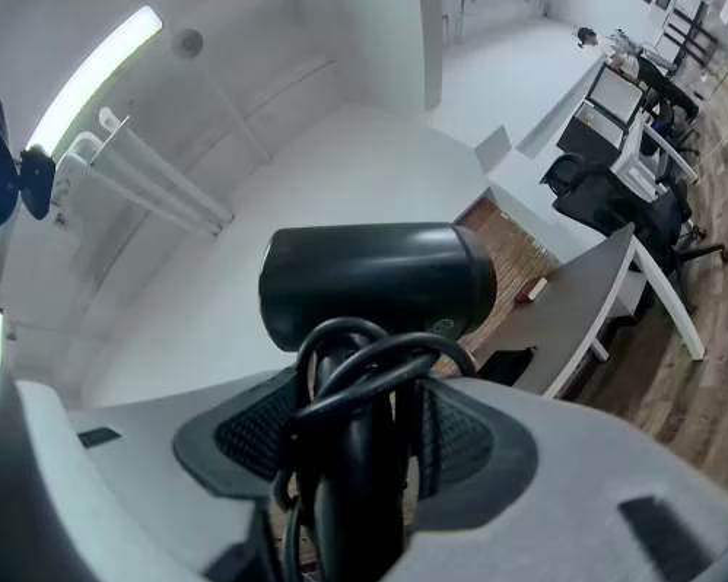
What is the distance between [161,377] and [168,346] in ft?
1.025

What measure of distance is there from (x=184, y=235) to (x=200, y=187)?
0.568 meters

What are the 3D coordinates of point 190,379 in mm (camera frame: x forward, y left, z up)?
(1467, 1394, -775)

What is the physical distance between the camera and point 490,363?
3.058ft

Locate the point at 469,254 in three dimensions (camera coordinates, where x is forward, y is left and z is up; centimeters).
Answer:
(11.3, -5.7, 1.9)

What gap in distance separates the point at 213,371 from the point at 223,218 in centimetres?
129.5

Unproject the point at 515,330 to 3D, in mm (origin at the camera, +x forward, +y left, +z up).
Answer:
(1005, -764, -215)

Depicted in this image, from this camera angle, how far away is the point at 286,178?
1717 millimetres

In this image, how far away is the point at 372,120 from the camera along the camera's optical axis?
5.579 ft

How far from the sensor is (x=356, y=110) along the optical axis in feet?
5.833

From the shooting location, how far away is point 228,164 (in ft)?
5.199

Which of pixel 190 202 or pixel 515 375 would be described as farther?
pixel 190 202

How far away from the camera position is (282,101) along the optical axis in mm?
1452

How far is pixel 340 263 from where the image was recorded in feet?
0.357

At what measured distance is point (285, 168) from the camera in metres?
1.752

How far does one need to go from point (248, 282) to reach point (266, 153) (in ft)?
4.045

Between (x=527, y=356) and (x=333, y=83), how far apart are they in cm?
259.6

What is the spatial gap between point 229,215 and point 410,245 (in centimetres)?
211.4

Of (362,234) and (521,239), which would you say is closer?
(362,234)

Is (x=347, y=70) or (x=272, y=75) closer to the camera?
(x=272, y=75)

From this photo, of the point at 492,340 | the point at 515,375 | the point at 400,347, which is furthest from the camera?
the point at 492,340

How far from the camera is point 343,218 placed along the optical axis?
4.989 feet

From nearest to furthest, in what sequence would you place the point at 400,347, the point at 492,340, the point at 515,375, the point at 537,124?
the point at 400,347 < the point at 515,375 < the point at 492,340 < the point at 537,124
